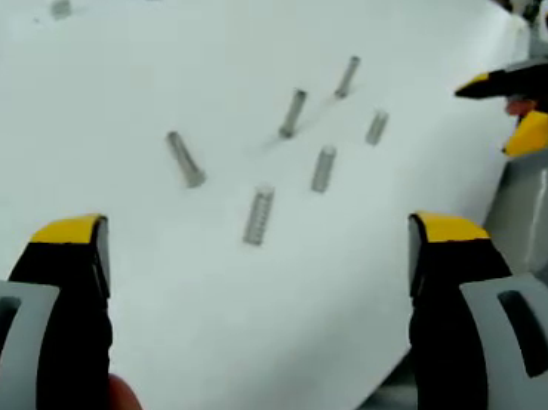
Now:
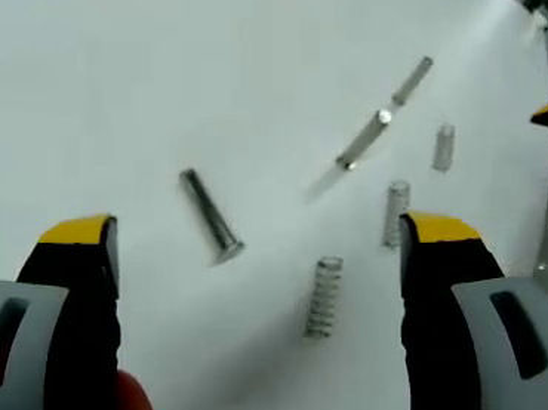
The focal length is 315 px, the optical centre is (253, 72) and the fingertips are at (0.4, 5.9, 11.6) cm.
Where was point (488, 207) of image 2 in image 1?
[423, 173]
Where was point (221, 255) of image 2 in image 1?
[191, 184]
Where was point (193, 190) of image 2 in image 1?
[175, 145]
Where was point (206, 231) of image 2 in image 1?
[182, 170]
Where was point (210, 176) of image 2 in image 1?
[188, 137]
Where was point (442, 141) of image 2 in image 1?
[375, 122]
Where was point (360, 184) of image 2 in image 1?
[297, 148]
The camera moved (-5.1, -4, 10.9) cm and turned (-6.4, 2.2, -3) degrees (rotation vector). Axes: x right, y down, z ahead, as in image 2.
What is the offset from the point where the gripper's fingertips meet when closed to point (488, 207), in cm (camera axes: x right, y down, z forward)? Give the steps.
Same point in image 1: (423, 173)
Lens distortion: too large to triangulate
Depth by eye ≈ 22.4 cm
Right of the camera ≈ 23.0 cm
Down from the camera ≈ 13.3 cm
Offset = (right, down, depth) - fingertips = (23.0, 13.3, 22.4) - (0.4, 5.9, 11.6) = (22.6, 7.4, 10.8) cm
Between the fingers? no
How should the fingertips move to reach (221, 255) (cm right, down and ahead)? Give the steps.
Same point in image 1: (191, 184)
Lens distortion: too large to triangulate
Depth by eye ≈ 15.9 cm
Right of the camera ≈ -1.9 cm
Down from the camera ≈ 10.6 cm
Offset = (right, down, depth) - fingertips = (-1.9, 10.6, 15.9) - (0.4, 5.9, 11.6) = (-2.3, 4.7, 4.3) cm
Between the fingers? no
